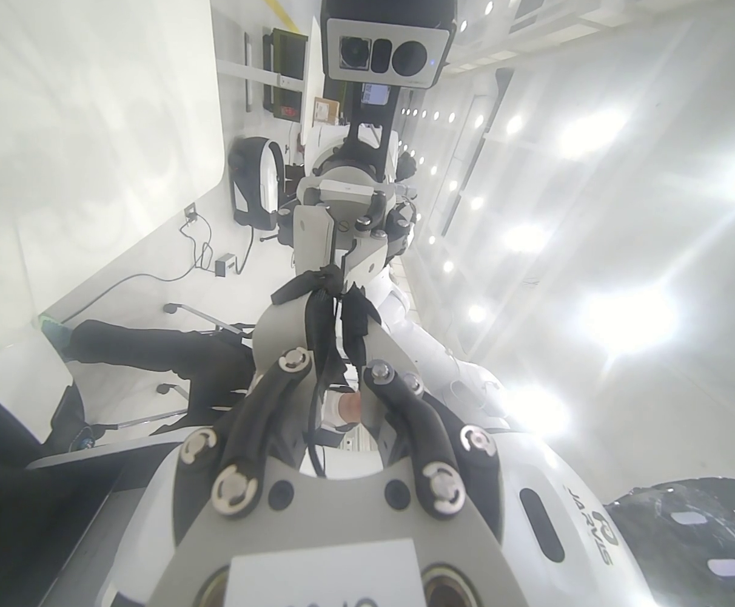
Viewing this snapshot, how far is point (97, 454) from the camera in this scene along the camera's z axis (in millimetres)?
406

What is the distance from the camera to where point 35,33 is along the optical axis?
0.545ft

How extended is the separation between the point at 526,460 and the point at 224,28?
8.281 feet

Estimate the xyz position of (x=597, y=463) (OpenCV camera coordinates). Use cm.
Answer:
(276.1, 194.4, 355.8)

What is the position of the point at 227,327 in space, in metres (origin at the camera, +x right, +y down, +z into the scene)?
(-0.672, 0.113, 1.226)

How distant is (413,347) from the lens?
55.4 centimetres

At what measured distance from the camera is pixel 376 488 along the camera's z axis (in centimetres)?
6.1

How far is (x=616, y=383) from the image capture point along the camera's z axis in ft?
11.457

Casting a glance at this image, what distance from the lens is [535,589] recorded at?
0.987ft

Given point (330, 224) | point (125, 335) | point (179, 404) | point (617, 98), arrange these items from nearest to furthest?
point (330, 224) < point (125, 335) < point (179, 404) < point (617, 98)

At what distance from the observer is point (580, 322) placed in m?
3.831

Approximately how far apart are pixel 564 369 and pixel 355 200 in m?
4.717

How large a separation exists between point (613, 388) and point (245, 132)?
4829 millimetres

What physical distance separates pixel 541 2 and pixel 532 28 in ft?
1.267

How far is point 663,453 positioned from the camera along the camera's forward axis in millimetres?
3122

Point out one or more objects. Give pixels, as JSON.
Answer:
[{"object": "zip tie", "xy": [312, 433]}]

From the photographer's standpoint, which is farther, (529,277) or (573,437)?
(529,277)

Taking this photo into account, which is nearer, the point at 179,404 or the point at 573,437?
the point at 179,404
